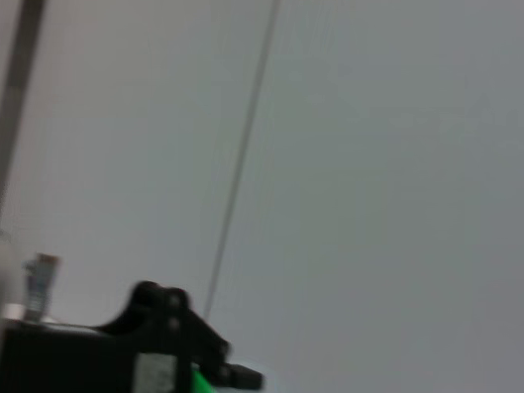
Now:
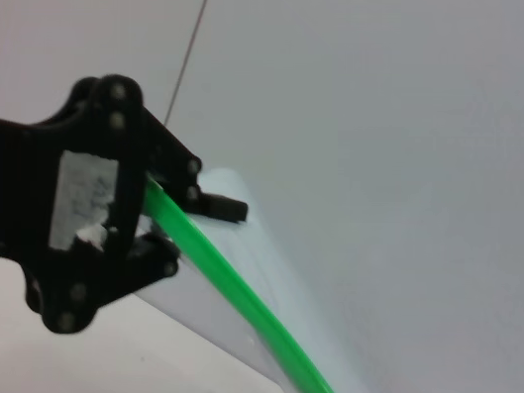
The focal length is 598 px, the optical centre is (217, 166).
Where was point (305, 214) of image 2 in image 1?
[374, 327]
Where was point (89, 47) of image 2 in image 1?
[143, 162]
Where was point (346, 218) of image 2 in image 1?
[417, 331]
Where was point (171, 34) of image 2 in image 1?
[222, 148]
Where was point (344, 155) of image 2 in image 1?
[408, 265]
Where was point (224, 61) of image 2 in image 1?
[276, 173]
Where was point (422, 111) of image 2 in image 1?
[484, 219]
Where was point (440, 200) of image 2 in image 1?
[514, 311]
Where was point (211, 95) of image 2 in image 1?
[266, 206]
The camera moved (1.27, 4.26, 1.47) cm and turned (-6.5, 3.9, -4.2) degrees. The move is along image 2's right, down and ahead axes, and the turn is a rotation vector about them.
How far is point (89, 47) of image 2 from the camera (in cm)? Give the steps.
Same point in image 1: (143, 162)
Lens distortion: small
With the camera's turn undone = (143, 162) rotated by (6.5, -3.9, 4.2) degrees = (104, 86)
Disparity in y = 86 - 47 = 39 px
Pixels from centre = 86 - 166 = -80 px
Depth = (focal length * move down - pixels from centre * move ahead) / disparity = (598 * 4.26 - (-80) * 1.47) / 39 = (2547.48 - (-117.6)) / 39 = 2665.08 / 39 = 68.3 cm
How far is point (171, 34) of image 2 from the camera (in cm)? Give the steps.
Same point in image 1: (222, 148)
Lens distortion: small
With the camera's turn undone = (222, 148) rotated by (6.5, -3.9, 4.2) degrees = (185, 78)
Disparity in y = 78 - 34 = 44 px
Pixels from centre = 78 - 166 = -88 px
Depth = (focal length * move down - pixels from centre * move ahead) / disparity = (598 * 4.26 - (-88) * 1.47) / 44 = (2547.48 - (-129.36)) / 44 = 2676.84 / 44 = 60.8 cm
